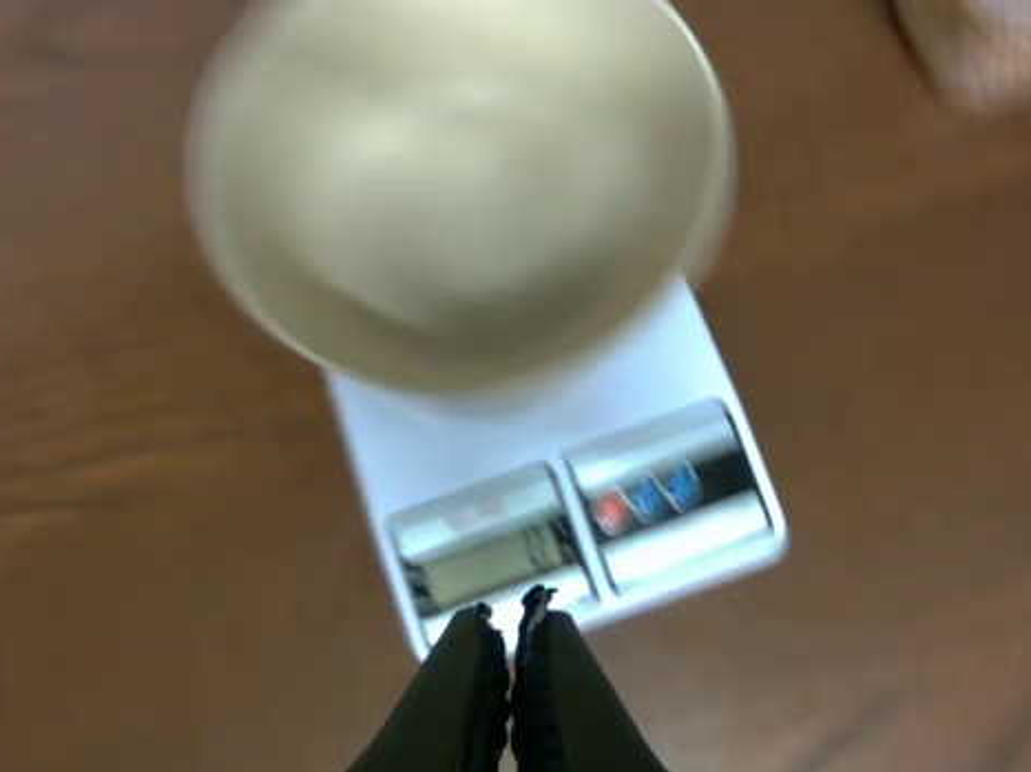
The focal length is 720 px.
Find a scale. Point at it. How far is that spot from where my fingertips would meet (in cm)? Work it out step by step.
Where the fingertips would meet: at (507, 653), depth: about 9.5 cm
Scale: at (585, 487), depth: about 28.0 cm
Forward = object depth - fingertip depth = 28.0 - 9.5 = 18.5 cm
Right of the fingertips: about 2.8 cm
Down from the fingertips: about 0.1 cm
Total distance = sqrt(forward^2 + right^2 + down^2) = sqrt(18.5^2 + 2.8^2 + 0.1^2) = 18.7 cm
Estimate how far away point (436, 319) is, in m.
0.279
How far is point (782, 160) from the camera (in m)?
0.331
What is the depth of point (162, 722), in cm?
28.4
